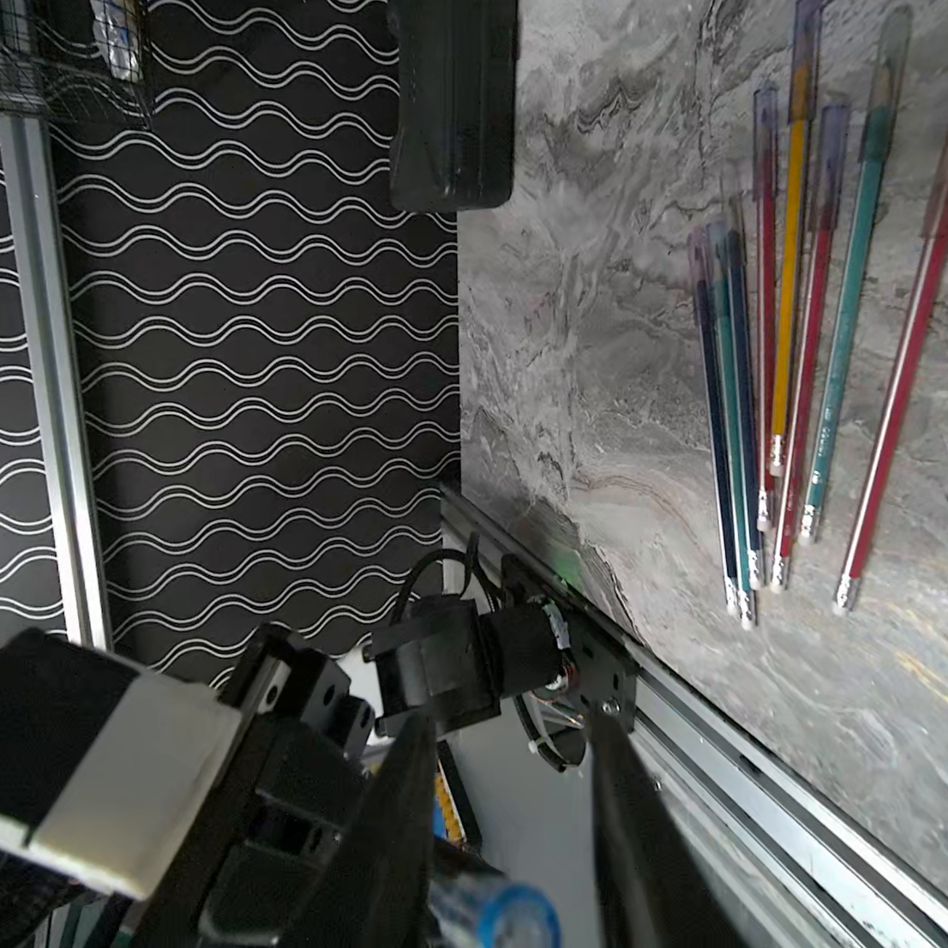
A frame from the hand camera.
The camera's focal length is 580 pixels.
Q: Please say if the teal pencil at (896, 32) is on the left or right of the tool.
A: right
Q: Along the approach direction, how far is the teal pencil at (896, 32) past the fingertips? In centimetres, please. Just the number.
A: 19.4
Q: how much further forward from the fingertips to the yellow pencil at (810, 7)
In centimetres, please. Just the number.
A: 23.3
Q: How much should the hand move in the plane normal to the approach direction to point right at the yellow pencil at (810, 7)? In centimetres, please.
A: right by 12.3 and up by 12.7
